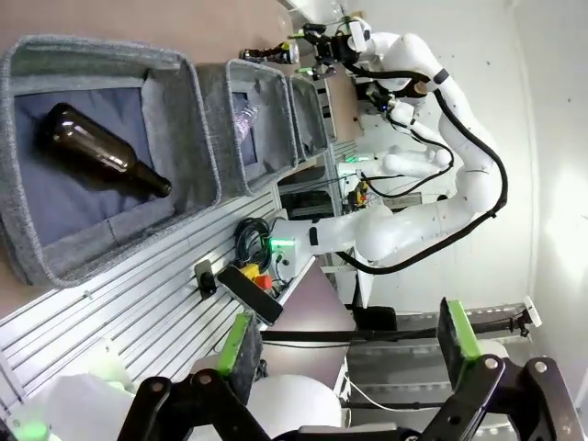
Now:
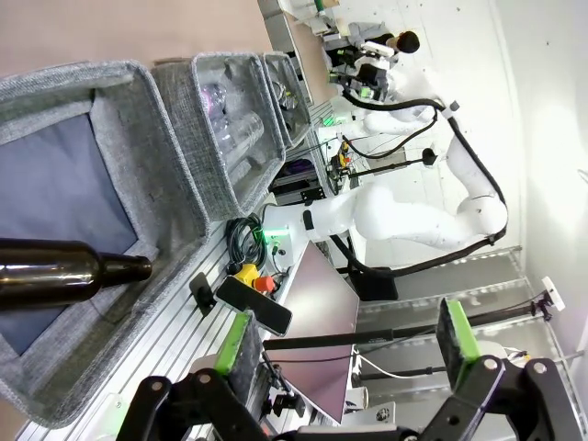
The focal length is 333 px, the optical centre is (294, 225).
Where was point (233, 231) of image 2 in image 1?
[242, 232]
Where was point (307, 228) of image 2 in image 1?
[312, 243]
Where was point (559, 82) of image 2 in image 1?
[577, 139]
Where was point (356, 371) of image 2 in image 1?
[345, 397]
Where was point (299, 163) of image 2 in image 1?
[317, 195]
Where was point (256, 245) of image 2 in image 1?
[262, 251]
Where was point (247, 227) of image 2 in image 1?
[256, 232]
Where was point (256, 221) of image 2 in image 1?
[265, 228]
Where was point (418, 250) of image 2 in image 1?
[425, 299]
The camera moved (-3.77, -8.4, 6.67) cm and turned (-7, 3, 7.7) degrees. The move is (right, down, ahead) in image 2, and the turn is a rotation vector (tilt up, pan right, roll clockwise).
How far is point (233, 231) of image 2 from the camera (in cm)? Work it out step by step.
In image 1: (242, 232)
Lens distortion: small
With the camera's turn undone = (242, 232) rotated by (7, -3, -7.7) degrees = (222, 199)
Shift in y = 199 - 231 = -32 px
Pixels from centre = 199 - 225 = -26 px
Depth = (focal length * move down - pixels from centre * move ahead) / shift = (333 * (-8.4) - (-26) * 6.67) / (-32) = (-2797.2 - (-173.42)) / (-32) = -2623.78 / (-32) = 82.0 cm
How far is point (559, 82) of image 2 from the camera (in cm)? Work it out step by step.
In image 1: (577, 139)
Lens distortion: too large to triangulate
Depth: about 182.0 cm
